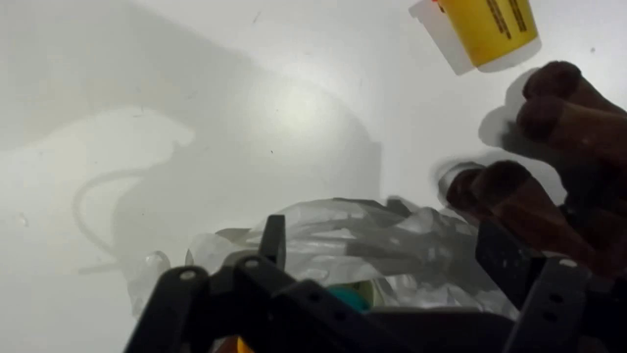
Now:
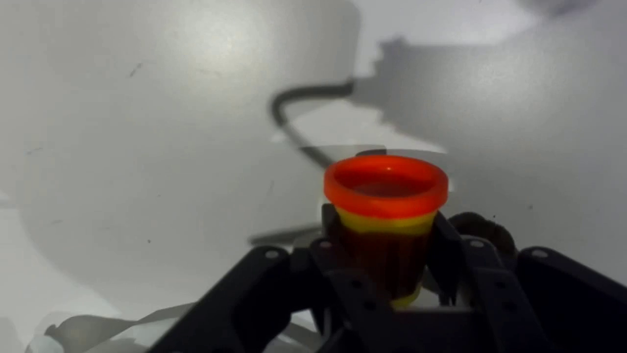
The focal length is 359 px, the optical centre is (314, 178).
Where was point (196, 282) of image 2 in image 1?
[315, 186]
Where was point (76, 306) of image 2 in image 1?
[223, 225]
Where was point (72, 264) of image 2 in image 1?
[221, 187]
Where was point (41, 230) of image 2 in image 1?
[199, 160]
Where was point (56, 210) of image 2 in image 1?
[210, 141]
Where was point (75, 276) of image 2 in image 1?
[223, 197]
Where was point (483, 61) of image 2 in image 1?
out of view
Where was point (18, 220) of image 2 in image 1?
[184, 155]
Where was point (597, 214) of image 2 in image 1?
out of view
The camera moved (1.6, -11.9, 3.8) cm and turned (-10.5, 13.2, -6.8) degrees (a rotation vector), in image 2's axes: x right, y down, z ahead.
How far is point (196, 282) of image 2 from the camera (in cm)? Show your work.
In image 1: (315, 186)
Lens distortion: small
With the camera's turn undone = (315, 186) rotated by (10.5, -13.2, 6.8) degrees = (233, 114)
Parallax in y = 114 - 282 = -168 px
Pixels from centre = 114 - 178 = -64 px
Depth = (focal length × move down - pixels from centre × move ahead) / parallax = (359 × (-11.9) - (-64) × 3.8) / (-168) = (-4272.1 - (-243.2)) / (-168) = -4028.9 / (-168) = 24.0 cm
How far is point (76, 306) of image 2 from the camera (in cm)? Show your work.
In image 1: (223, 225)
Lens distortion: small
With the camera's turn undone = (223, 225) rotated by (10.5, -13.2, 6.8) degrees = (127, 143)
Parallax in y = 143 - 306 = -163 px
Pixels from centre = 143 - 178 = -35 px
Depth = (focal length × move down - pixels from centre × move ahead) / parallax = (359 × (-11.9) - (-35) × 3.8) / (-163) = (-4272.1 - (-133)) / (-163) = -4139.1 / (-163) = 25.4 cm
